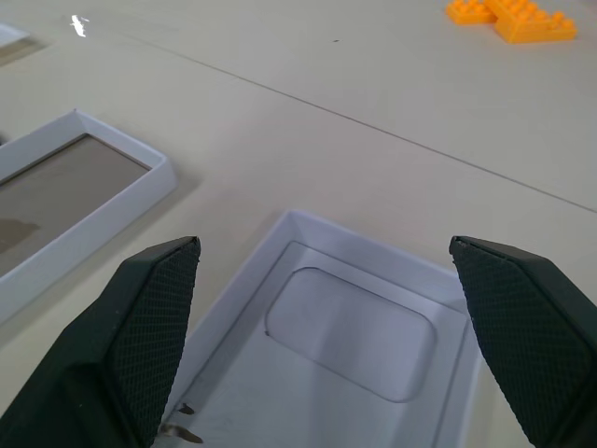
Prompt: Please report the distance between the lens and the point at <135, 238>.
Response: 19.4 cm, roughly.

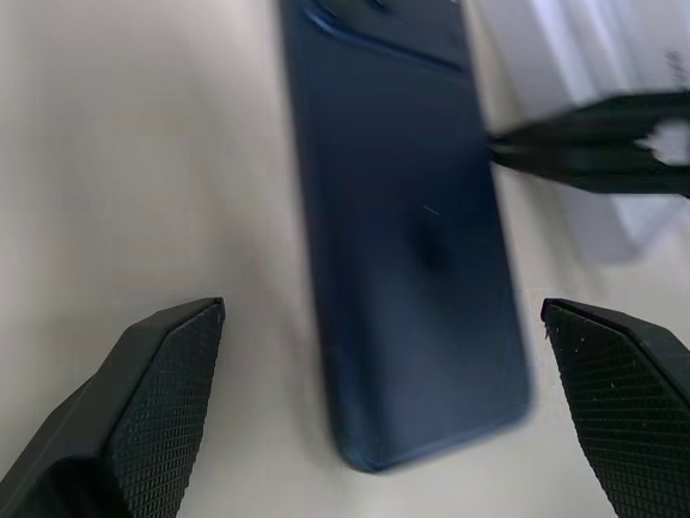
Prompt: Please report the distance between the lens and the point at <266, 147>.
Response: 12.2 cm, roughly.

